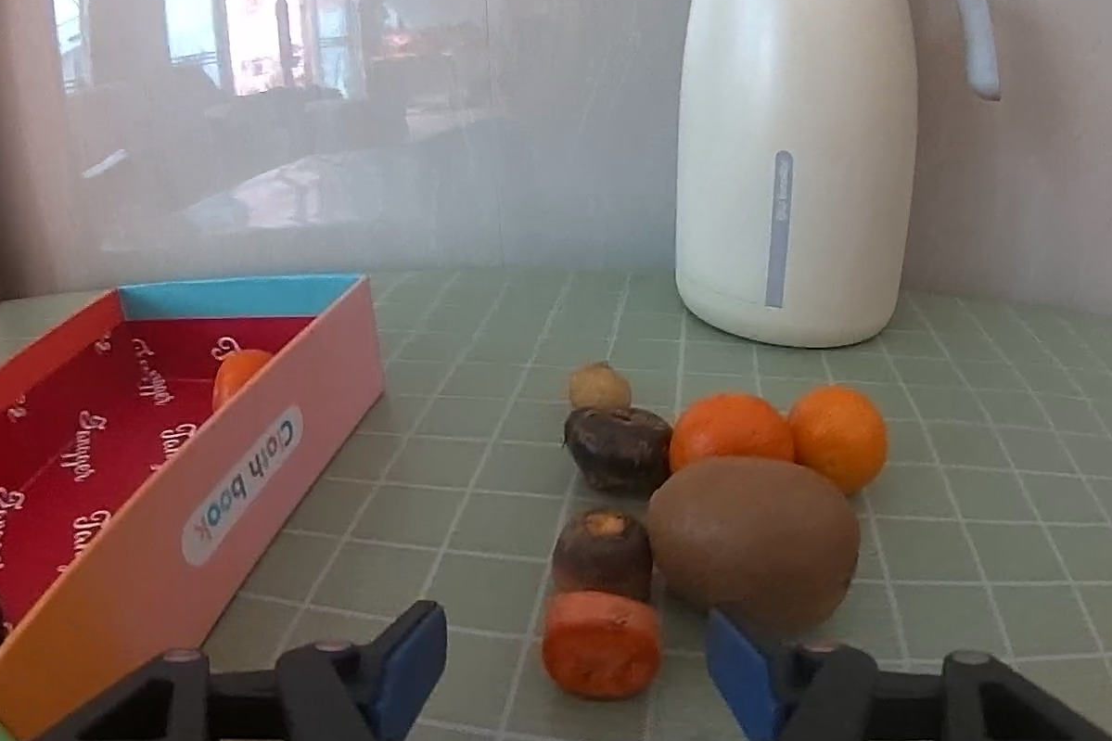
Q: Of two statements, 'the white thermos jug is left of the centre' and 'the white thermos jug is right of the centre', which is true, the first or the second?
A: the second
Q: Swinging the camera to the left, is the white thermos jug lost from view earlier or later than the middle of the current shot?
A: earlier
